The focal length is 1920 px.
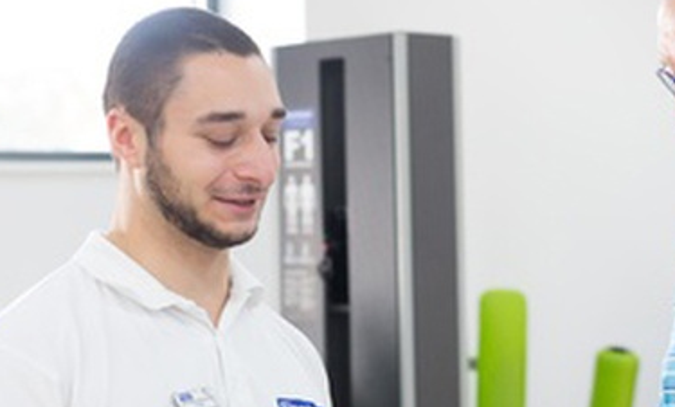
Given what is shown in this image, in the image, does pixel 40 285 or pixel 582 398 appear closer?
pixel 40 285

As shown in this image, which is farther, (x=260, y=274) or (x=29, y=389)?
(x=260, y=274)

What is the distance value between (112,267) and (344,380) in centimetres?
236

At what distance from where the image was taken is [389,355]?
4.17 meters

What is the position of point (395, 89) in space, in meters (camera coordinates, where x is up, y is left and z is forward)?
(0.25, -0.12, 4.17)

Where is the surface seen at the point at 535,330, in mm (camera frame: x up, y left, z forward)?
(-378, -589, 5697)

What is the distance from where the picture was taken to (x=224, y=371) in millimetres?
2126

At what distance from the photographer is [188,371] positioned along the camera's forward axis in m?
2.08

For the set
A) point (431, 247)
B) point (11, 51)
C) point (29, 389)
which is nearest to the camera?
point (29, 389)

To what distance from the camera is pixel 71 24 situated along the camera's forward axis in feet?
16.9

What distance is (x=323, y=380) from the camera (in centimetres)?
230

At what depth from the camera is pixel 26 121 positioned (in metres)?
5.07

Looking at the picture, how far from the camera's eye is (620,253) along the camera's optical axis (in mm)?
5911

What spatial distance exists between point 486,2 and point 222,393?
3.63m

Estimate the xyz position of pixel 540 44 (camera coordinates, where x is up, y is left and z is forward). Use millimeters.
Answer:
(475, -606, 5724)

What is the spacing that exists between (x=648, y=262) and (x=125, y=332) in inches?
162

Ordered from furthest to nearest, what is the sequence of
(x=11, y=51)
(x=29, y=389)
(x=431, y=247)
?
(x=11, y=51) > (x=431, y=247) > (x=29, y=389)

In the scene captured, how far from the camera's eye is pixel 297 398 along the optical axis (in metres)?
2.21

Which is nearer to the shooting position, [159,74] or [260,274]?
[159,74]

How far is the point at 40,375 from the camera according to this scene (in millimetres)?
1967

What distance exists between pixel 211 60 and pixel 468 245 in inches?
135

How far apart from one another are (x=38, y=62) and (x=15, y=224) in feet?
1.65

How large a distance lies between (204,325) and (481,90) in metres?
3.52
